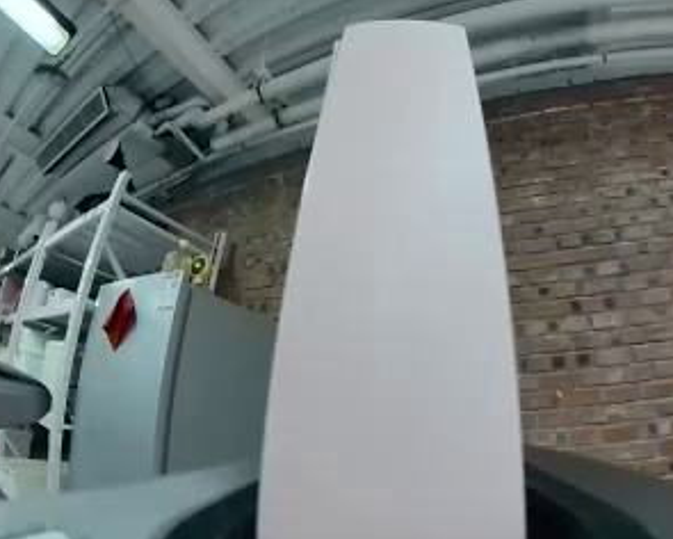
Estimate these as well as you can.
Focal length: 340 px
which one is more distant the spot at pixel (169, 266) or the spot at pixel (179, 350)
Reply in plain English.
The spot at pixel (169, 266) is the farther one.
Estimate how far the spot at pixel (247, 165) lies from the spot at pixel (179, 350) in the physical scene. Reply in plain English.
About 60.9 in, straight-line.
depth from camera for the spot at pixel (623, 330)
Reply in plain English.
It's 33.3 in away.
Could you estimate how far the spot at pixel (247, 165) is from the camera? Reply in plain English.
86.9 in or so.
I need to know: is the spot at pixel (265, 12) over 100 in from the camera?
No
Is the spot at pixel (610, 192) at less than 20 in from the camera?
No
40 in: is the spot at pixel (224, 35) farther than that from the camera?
Yes
